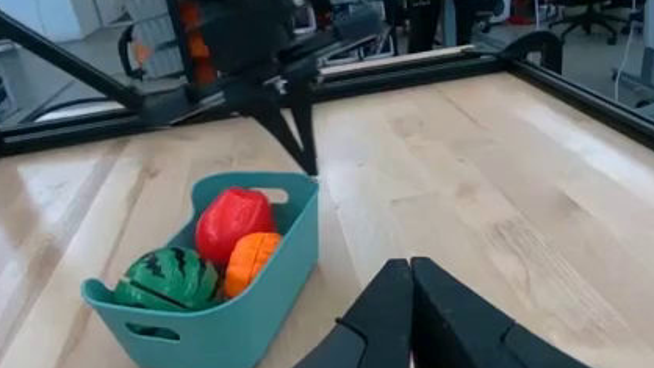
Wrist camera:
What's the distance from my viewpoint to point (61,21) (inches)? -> Approximately 178.6 in.
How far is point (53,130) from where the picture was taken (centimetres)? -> Approximately 70.2 cm.
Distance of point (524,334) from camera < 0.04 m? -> No.
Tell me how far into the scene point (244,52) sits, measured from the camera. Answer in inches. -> Approximately 13.0 in.
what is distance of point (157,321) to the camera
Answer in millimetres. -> Approximately 254 mm.
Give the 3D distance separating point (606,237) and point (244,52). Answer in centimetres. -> Approximately 27.9 cm.
